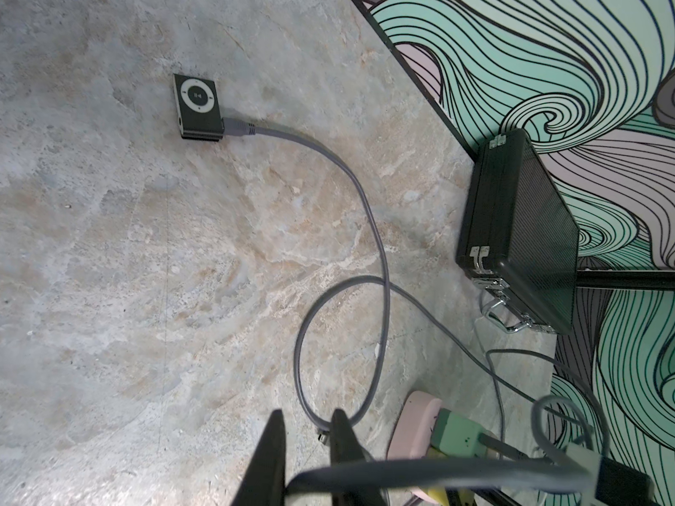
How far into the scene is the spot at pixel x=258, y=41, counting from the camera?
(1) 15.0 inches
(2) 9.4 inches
2
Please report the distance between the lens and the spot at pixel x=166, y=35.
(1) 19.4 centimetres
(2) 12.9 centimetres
1
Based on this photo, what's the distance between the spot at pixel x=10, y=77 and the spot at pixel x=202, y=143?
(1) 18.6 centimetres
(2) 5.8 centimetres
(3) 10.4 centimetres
3
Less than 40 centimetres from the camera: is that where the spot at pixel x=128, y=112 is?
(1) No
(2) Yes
2
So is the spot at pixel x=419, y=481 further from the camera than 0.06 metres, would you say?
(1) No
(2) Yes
2
